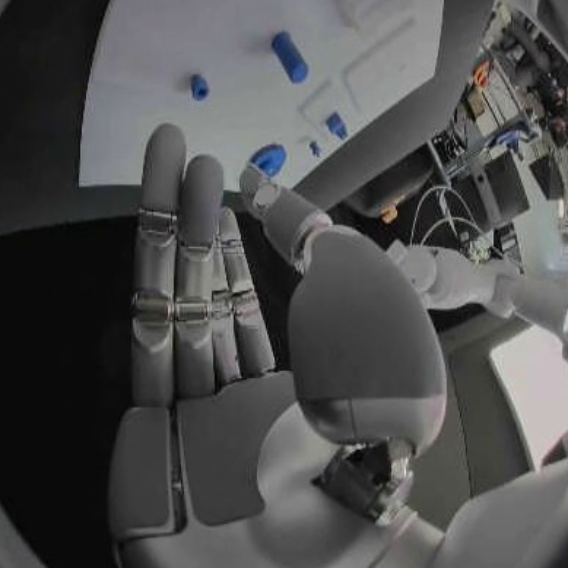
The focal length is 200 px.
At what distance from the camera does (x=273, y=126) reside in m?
0.22

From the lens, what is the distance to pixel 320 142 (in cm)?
29.8

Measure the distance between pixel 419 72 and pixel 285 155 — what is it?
25.7 cm

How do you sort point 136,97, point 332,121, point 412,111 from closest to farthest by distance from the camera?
point 136,97 → point 332,121 → point 412,111

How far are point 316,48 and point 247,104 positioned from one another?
85mm

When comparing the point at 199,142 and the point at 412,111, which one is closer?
the point at 199,142

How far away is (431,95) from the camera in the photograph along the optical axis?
267 millimetres

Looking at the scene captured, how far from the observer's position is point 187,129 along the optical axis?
157mm

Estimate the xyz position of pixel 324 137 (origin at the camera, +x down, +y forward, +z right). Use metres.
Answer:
(-0.196, 0.290, 0.072)

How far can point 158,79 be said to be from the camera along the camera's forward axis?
0.10 metres

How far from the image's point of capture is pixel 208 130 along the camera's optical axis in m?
0.17

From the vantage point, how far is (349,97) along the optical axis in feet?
0.70

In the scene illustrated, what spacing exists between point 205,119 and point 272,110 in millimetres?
79

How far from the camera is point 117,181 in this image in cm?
15.8

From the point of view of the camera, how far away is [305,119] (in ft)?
0.75

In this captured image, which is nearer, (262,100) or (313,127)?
(262,100)

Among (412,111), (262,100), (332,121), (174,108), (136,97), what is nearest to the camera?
(136,97)

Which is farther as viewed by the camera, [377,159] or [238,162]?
[377,159]

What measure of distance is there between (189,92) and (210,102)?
2.5 centimetres

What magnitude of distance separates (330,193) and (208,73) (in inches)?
22.21

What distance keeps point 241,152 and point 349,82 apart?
164mm

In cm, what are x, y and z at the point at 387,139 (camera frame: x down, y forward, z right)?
(-28.6, 40.1, 26.8)

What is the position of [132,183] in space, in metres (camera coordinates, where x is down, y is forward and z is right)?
(-0.092, 0.175, -0.179)
